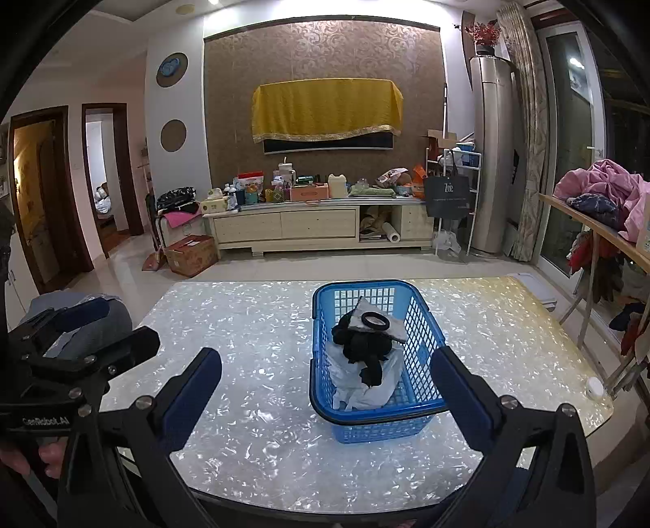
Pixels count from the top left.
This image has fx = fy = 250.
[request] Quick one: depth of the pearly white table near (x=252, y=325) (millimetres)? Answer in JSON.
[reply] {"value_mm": 554}
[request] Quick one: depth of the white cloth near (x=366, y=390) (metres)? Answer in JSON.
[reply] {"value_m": 0.33}
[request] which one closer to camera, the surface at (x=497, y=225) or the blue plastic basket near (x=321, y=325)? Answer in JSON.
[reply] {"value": "blue plastic basket near (x=321, y=325)"}
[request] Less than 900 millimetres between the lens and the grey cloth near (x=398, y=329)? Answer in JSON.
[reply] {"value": true}
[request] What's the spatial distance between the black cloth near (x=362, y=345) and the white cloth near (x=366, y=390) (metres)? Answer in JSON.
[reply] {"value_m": 0.07}
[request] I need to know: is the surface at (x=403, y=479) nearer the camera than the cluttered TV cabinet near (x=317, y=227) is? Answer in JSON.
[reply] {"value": true}
